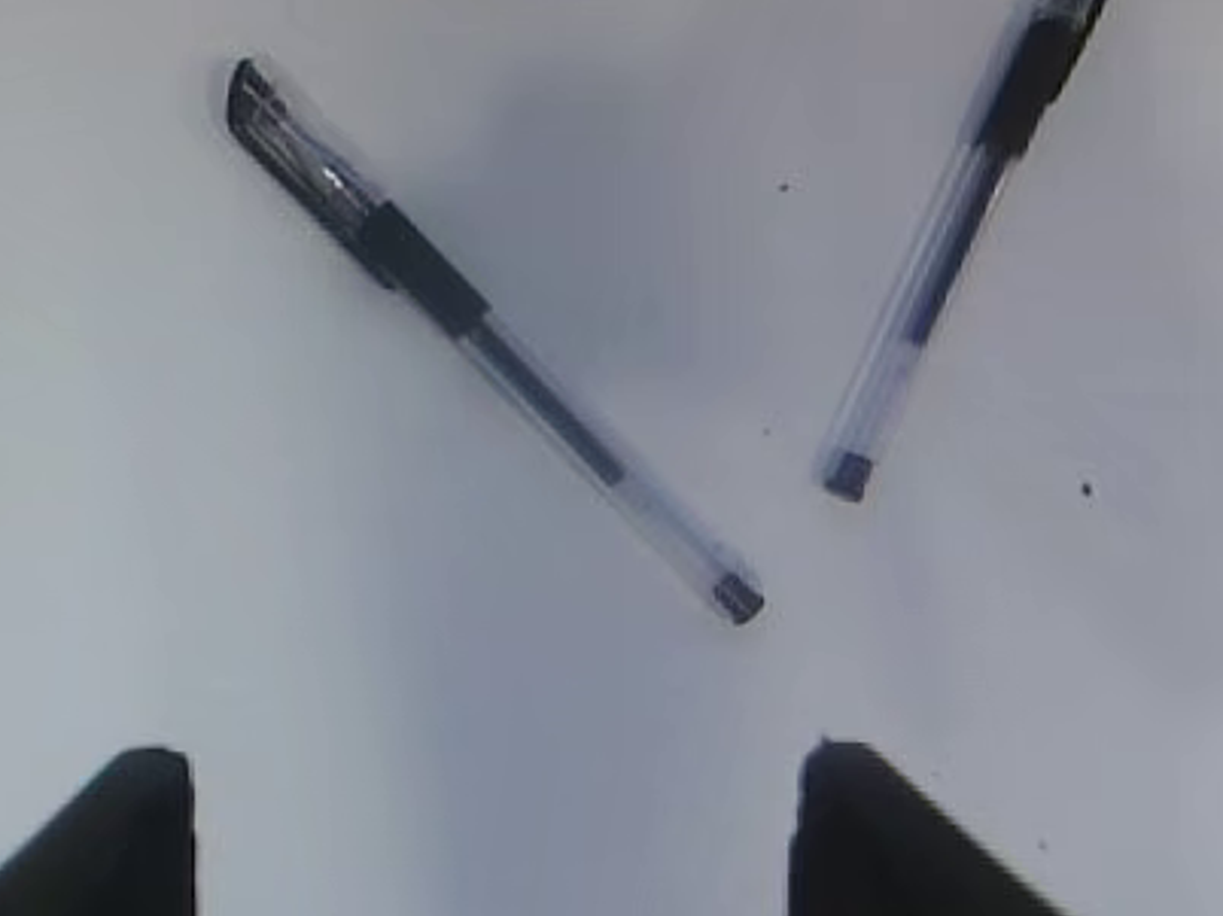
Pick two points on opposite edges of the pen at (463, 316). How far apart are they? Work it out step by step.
Physical size ≈ 15.1 cm
Endpoints: (232, 84), (759, 612)
Apparent size = √((759 - 232)² + (612 - 84)²) = 746 px
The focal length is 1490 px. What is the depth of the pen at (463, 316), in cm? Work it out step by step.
Depth = focal length × physical size / apparent size = 1490 × 15.1 / 746 = 30.2 cm
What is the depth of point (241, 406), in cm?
29.9
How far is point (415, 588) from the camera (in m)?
0.30
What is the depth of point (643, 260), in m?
0.31
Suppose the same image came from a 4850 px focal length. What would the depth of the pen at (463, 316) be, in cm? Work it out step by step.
Depth = focal length × physical size / apparent size = 4850 × 15.1 / 746 = 98.2 cm
